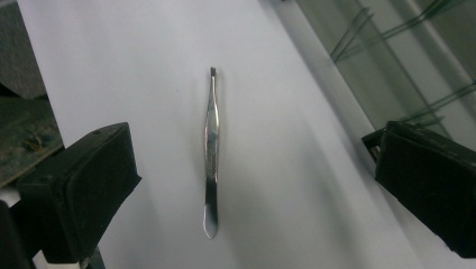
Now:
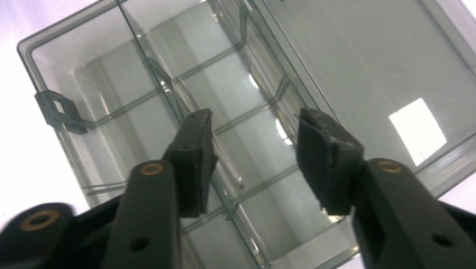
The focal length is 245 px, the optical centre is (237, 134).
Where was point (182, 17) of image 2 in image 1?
out of view
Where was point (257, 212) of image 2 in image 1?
out of view
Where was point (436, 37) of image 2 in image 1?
out of view
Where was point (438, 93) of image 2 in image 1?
out of view
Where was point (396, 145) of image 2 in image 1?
out of view
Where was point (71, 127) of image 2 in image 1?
out of view
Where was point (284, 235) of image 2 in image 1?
out of view
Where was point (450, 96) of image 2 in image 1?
out of view
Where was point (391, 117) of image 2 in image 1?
out of view
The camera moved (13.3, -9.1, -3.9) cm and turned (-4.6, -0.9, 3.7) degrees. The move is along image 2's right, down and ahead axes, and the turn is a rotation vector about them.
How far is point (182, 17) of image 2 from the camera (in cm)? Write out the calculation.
Same point in image 1: out of view, so can't triangulate
Depth by eye ≈ 18.7 cm
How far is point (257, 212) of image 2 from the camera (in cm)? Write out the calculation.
Same point in image 1: out of view, so can't triangulate
Depth by eye ≈ 16.7 cm
